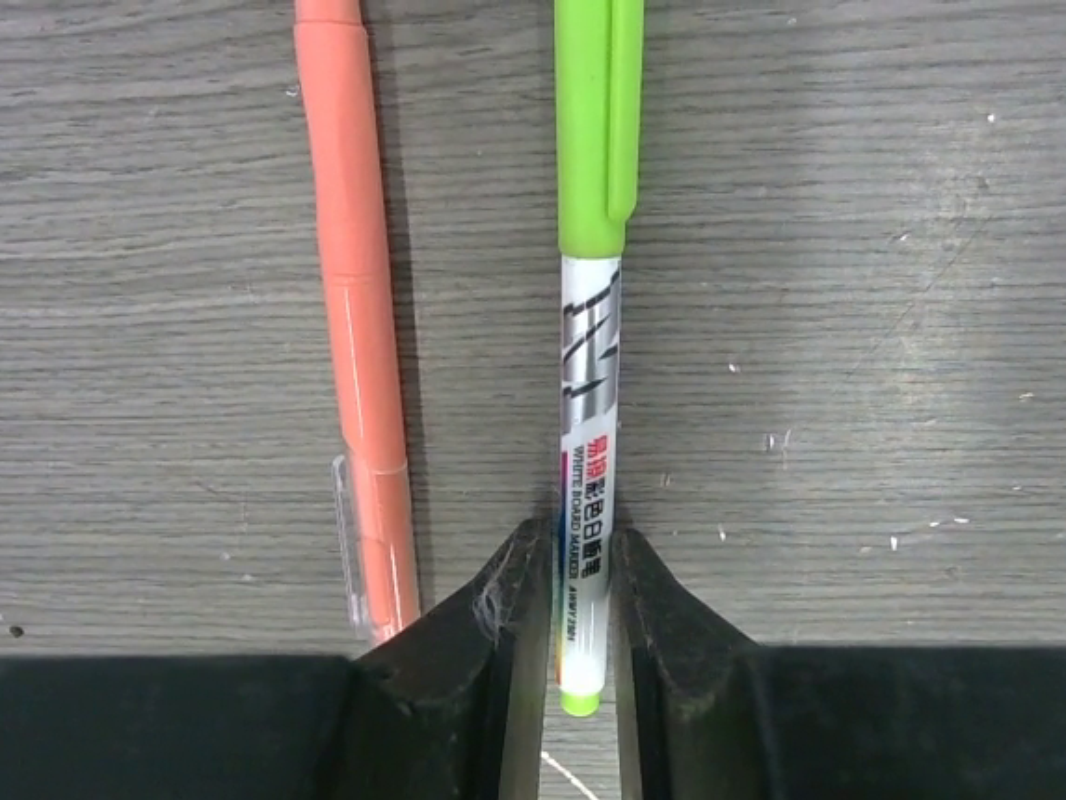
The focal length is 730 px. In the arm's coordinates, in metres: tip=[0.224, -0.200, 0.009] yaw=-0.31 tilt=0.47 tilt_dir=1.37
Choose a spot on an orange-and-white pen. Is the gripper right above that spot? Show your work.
Orange-and-white pen: at (330, 32)
Going straight down, the gripper lands at: (574, 532)
Gap right in the picture ≈ -0.037 m
Gap up in the picture ≈ 0.089 m
Picture right, in the arm's axes = (cos(yaw), sin(yaw)) = (cos(-0.31), sin(-0.31)) = (0.952, -0.305)
Picture up, in the arm's axes = (-sin(yaw), cos(yaw)) = (0.305, 0.952)
Move = gap right × picture right + gap up × picture up = -0.037 × (0.952, -0.305) + 0.089 × (0.305, 0.952) = (-0.008, 0.096) m
Goal = tip + move = (0.224, -0.200) + (-0.008, 0.096) = (0.216, -0.104) m
Distance to move = √((-0.008)² + 0.096²) = 0.096 m
Lined up (within 0.02 m)? 0.096 ≥ 0.02, so no
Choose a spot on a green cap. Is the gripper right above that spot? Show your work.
Green cap: at (598, 32)
Going straight down, the gripper lands at: (574, 532)
Gap right in the picture ≈ 0.003 m
Gap up in the picture ≈ 0.089 m
Picture right, in the arm's axes = (cos(yaw), sin(yaw)) = (cos(-0.31), sin(-0.31)) = (0.952, -0.305)
Picture up, in the arm's axes = (-sin(yaw), cos(yaw)) = (0.305, 0.952)
Move = gap right × picture right + gap up × picture up = 0.003 × (0.952, -0.305) + 0.089 × (0.305, 0.952) = (0.030, 0.084) m
Goal = tip + move = (0.224, -0.200) + (0.030, 0.084) = (0.254, -0.116) m
Distance to move = √(0.030² + 0.084²) = 0.089 m
Lined up (within 0.02 m)? 0.089 ≥ 0.02, so no
